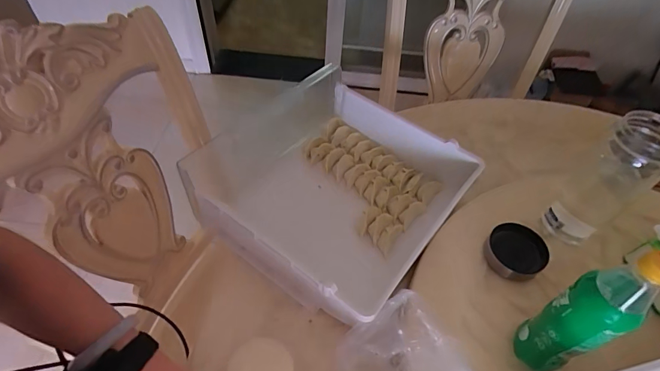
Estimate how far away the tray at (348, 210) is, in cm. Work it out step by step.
Opposite edges: (180, 160), (381, 308)
Actual size ≈ 43.4 cm
Apparent size = √((381 − 180)² + (308 − 160)²) = 250 px
Focal length ≈ 380 px
Depth = focal length × actual size ÷ apparent size = 380 × 43.4 ÷ 250 = 66.0 cm
